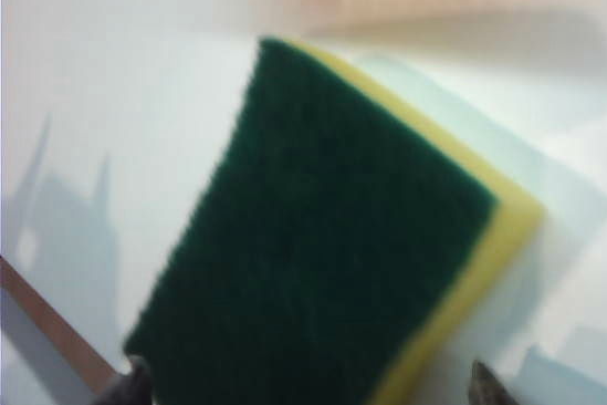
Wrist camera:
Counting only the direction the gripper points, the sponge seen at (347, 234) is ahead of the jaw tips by 0.02 meters.
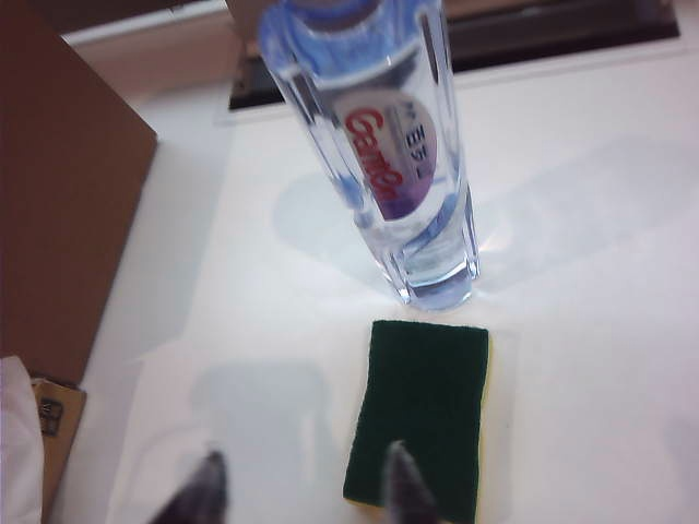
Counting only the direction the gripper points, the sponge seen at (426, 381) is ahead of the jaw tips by 0.14 meters.
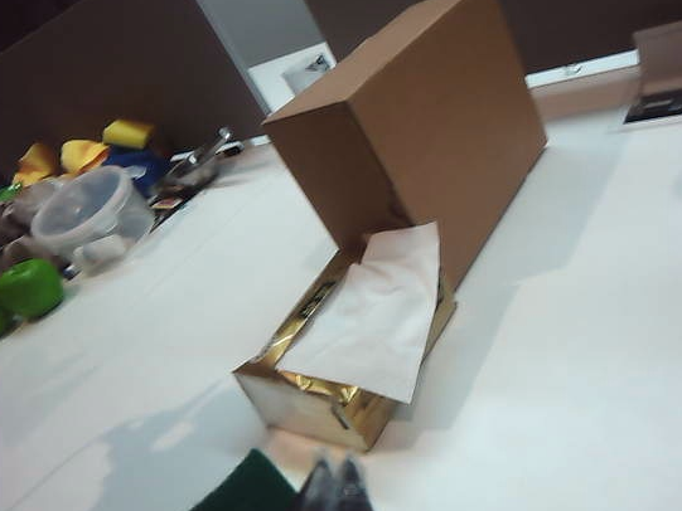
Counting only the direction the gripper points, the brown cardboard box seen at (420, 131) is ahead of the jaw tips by 0.33 meters.
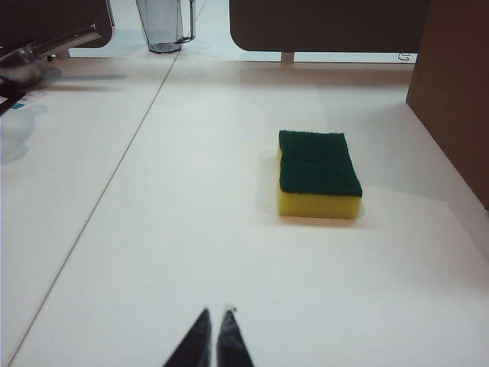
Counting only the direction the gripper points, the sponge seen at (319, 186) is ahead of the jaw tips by 0.20 meters.
